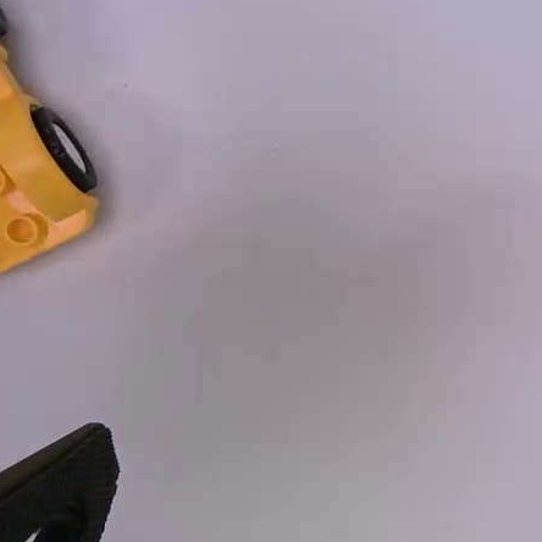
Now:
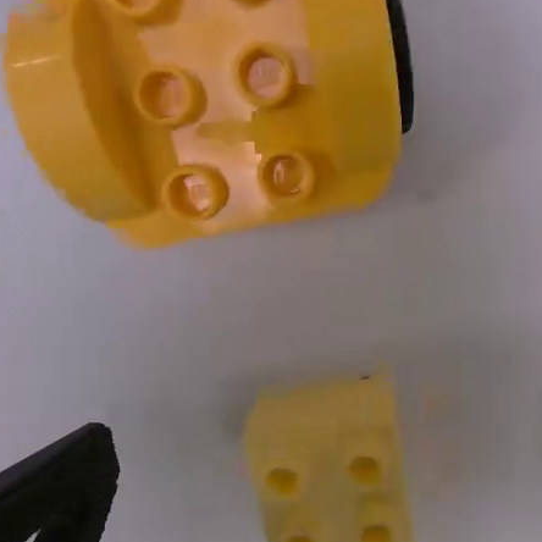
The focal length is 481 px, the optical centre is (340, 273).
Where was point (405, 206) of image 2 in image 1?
[127, 226]
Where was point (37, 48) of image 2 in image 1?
out of view
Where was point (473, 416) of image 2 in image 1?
[223, 342]
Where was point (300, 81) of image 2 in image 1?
[10, 177]
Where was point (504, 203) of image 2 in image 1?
[186, 207]
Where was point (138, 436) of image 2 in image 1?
[1, 431]
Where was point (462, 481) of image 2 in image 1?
[235, 387]
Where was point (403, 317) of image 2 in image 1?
[153, 294]
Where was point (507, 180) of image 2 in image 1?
[182, 193]
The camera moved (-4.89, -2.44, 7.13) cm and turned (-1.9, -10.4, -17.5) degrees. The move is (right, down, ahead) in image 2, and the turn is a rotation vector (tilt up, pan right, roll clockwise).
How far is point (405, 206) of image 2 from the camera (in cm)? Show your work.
Match in image 1: (127, 226)
Lens distortion: small
Without the rotation = (127, 226) rotated by (1.9, 10.4, 17.5) degrees = (247, 167)
Shift in x = 247 - 405 = -158 px
Pixels from centre = 247 - 340 = -93 px
Depth = (focal length * move right - pixels from centre * move ahead) / shift = (481 * (-4.89) - (-93) * 7.13) / (-158) = (-2352.09 - (-663.09)) / (-158) = -1689 / (-158) = 10.7 cm
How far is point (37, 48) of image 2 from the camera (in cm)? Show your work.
Match in image 1: out of view, so can't triangulate
Depth by eye ≈ 6.7 cm
